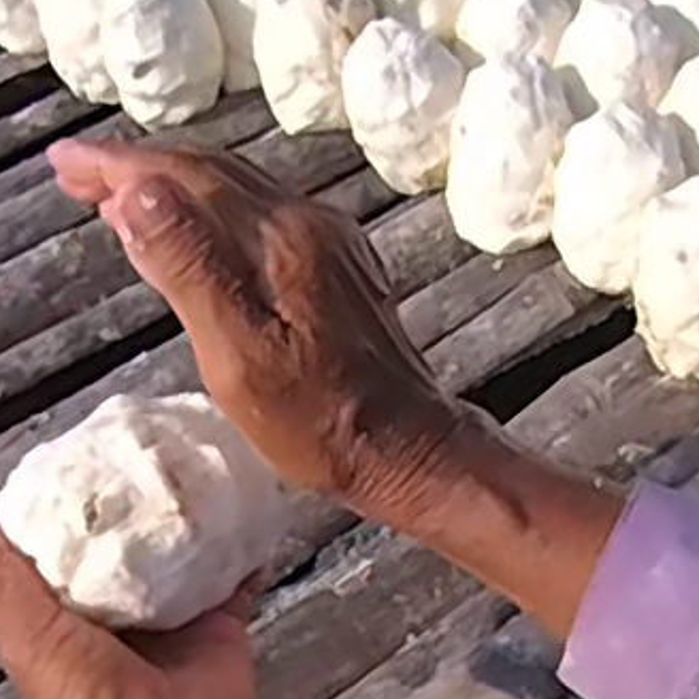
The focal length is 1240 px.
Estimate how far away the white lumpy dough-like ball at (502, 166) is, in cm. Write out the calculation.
Edge pixels: (528, 54), (484, 251)
Actual span ≈ 12.6 cm
Span in the image = √((528 − 484)² + (251 − 54)²) = 202 px
Distance = focal length × actual span / span in the image = 1240 × 12.6 / 202 = 77.3 cm
